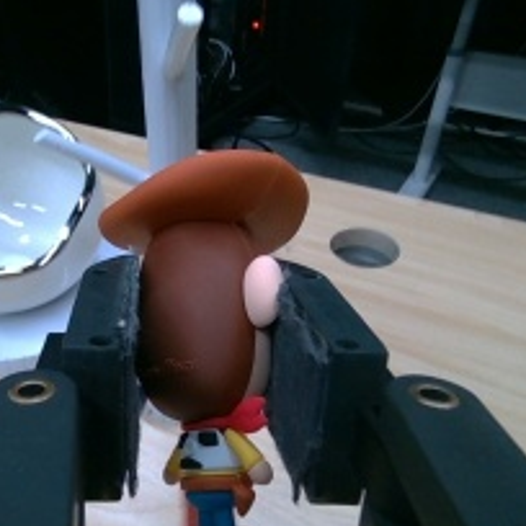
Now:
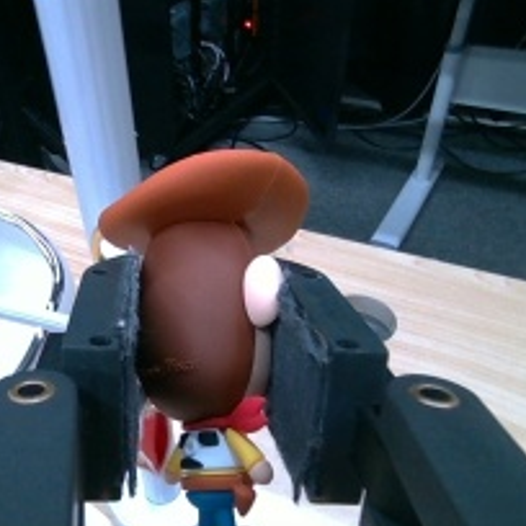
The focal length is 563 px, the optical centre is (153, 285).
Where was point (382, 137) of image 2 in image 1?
[382, 141]
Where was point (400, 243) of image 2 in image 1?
hidden
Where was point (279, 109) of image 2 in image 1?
[282, 110]
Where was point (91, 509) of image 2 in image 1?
hidden
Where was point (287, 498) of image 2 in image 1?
hidden
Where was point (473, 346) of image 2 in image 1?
[471, 271]
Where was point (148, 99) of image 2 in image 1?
hidden
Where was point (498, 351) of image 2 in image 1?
[495, 276]
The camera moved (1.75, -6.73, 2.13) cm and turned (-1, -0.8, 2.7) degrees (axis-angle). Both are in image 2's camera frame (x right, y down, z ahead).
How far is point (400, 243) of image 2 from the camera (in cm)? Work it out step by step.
In image 1: hidden, so can't triangulate
Depth by eye ≈ 141.4 cm
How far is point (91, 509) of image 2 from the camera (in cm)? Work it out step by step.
In image 1: hidden, so can't triangulate
Depth by eye ≈ 31.0 cm
